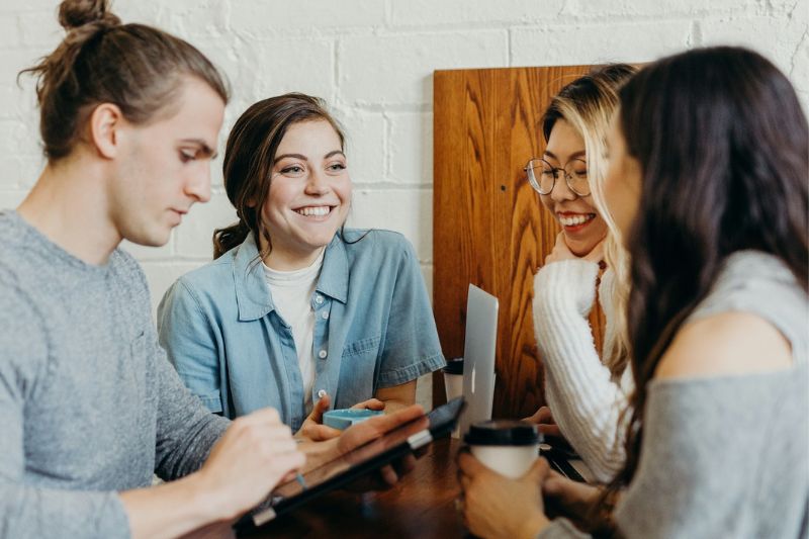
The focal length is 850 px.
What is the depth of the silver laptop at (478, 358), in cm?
113.8
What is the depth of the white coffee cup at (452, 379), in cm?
143.0
